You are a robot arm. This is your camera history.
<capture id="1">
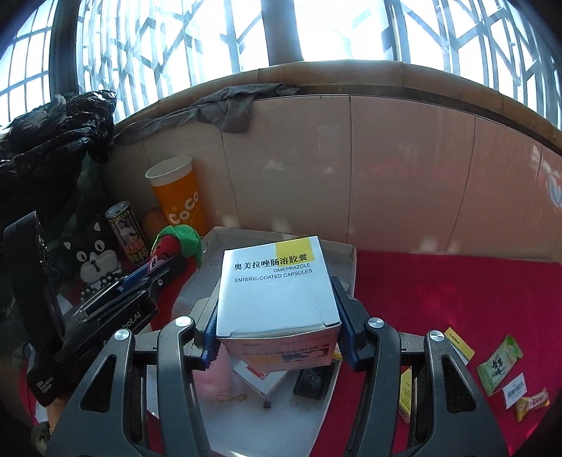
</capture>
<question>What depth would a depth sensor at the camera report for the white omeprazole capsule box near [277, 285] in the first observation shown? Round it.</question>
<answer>9 cm, roughly.</answer>
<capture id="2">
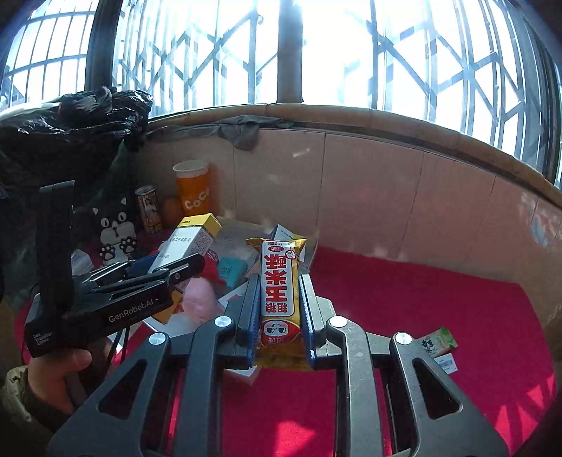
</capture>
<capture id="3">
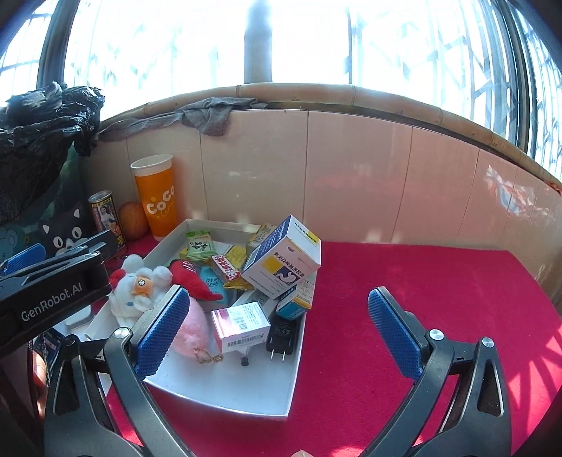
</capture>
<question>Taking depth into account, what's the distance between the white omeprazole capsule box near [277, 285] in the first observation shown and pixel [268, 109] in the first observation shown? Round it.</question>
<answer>Straight line: 27 cm.</answer>
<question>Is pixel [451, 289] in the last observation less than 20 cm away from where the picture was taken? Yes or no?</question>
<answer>No</answer>
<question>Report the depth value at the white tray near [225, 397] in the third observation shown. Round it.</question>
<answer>The depth is 17 cm.</answer>
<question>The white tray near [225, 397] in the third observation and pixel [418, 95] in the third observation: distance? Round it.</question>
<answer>Close to 78 cm.</answer>
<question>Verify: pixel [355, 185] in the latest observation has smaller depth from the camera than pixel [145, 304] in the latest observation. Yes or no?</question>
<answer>No</answer>
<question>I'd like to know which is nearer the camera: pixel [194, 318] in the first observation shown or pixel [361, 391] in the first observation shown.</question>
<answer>The closer one is pixel [194, 318] in the first observation shown.</answer>
